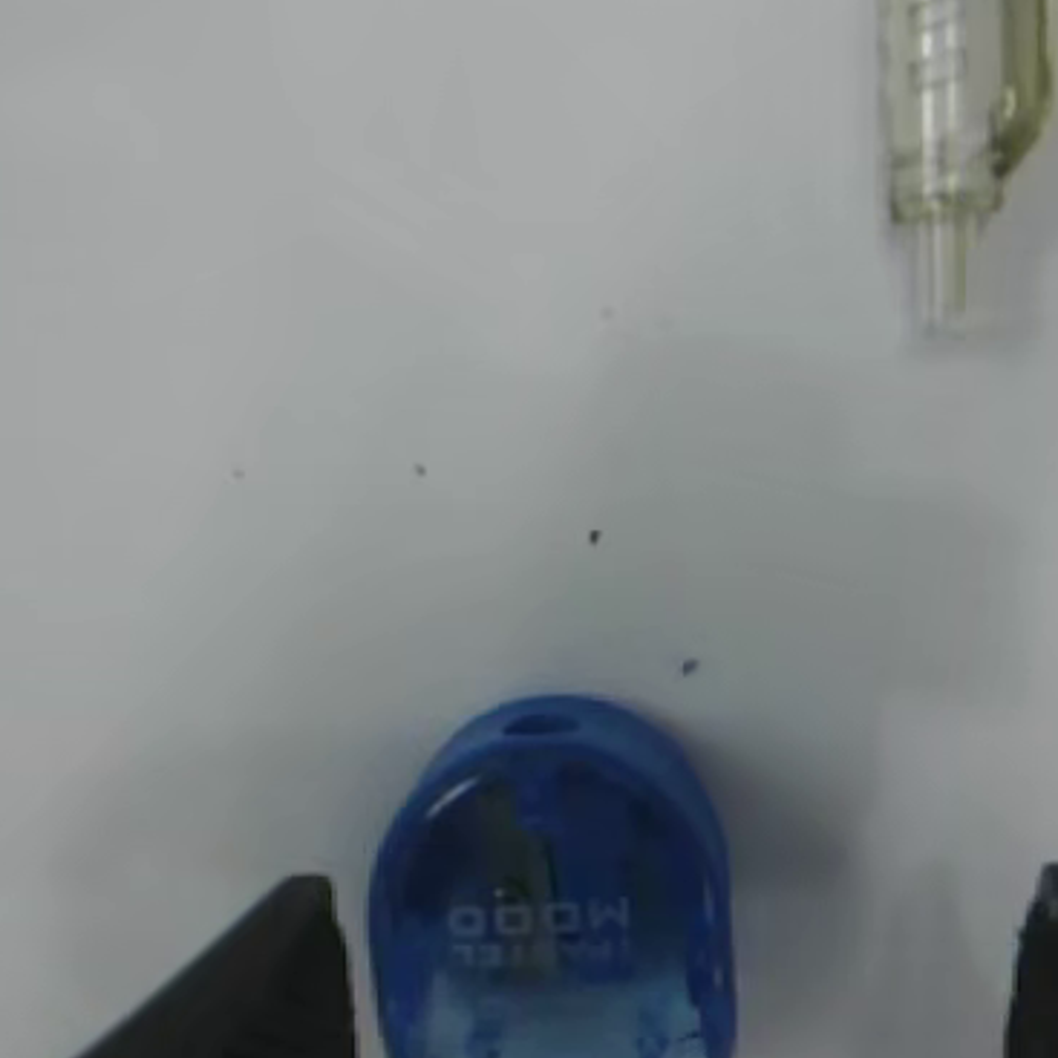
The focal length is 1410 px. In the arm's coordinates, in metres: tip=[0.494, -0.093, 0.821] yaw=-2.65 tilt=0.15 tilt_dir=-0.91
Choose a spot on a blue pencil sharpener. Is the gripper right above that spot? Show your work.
Blue pencil sharpener: pixel (560, 912)
Where the gripper would land: (677, 821)
Error right in the picture: about -0.011 m
Error up in the picture: about -0.009 m
Picture right, in the arm's axes = (cos(yaw), sin(yaw)) = (cos(-2.65), sin(-2.65)) = (-0.882, -0.472)
Picture up, in the arm's axes = (-sin(yaw), cos(yaw)) = (0.472, -0.882)
Move = error right * picture right + error up * picture up = -0.011 * (-0.882, -0.472) + (-0.009) * (0.472, -0.882) = (0.005, 0.013) m
Goal = tip + move = (0.494, -0.093) + (0.005, 0.013) = (0.499, -0.080) m
Length of the move = sqrt(0.005^2 + 0.013^2) = 0.014 m
Lined up (within 0.02 m)? 0.014 < 0.02, so yes
